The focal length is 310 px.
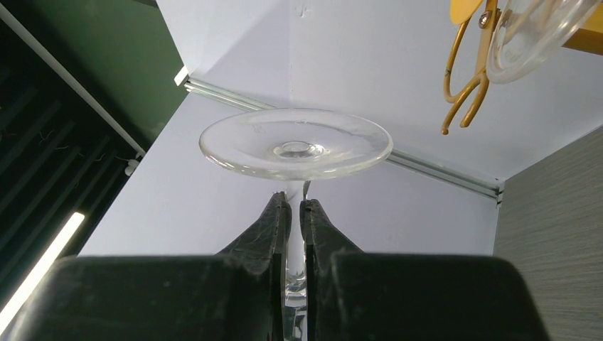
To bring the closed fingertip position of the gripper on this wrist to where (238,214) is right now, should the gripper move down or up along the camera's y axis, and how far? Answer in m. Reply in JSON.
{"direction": "down", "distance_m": 0.096}

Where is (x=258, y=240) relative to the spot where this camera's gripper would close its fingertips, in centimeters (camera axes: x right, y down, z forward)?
(-1.0, 0.4, -5.9)

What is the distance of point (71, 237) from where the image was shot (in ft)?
6.72

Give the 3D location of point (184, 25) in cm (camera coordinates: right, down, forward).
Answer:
(-28.9, -35.5, 74.4)

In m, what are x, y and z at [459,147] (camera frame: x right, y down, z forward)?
(0.377, -0.058, 0.741)

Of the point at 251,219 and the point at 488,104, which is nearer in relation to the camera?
the point at 488,104

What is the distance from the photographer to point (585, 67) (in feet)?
1.53

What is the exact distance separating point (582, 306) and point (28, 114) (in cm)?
226.8

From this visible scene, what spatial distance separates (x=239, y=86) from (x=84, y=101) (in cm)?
136.5

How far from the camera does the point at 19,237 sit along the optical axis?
1.75m

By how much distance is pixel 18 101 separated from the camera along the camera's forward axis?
1575 millimetres

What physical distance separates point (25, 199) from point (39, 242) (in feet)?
1.05

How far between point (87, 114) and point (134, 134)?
1.063 ft

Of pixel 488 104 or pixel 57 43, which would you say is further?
pixel 57 43

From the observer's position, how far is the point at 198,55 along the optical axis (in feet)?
2.72

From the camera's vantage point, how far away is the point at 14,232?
169.9 cm

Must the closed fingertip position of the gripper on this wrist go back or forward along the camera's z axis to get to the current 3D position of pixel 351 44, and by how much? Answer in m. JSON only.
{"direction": "forward", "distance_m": 0.452}

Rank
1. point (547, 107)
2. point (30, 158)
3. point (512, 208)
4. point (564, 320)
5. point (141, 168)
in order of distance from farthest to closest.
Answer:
point (30, 158) → point (141, 168) → point (512, 208) → point (547, 107) → point (564, 320)

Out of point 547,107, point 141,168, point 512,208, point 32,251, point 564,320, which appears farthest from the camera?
point 32,251

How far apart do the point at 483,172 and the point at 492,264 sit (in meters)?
0.88

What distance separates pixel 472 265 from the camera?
34 millimetres

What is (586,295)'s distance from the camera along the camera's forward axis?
1.414ft

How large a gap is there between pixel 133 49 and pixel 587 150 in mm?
1635

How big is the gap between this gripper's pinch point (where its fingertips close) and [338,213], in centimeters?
67.4

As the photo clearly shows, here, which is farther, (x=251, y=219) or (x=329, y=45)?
(x=251, y=219)

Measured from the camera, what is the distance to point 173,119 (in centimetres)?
90.0

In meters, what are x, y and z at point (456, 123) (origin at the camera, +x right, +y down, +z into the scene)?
(0.339, -0.105, 0.678)
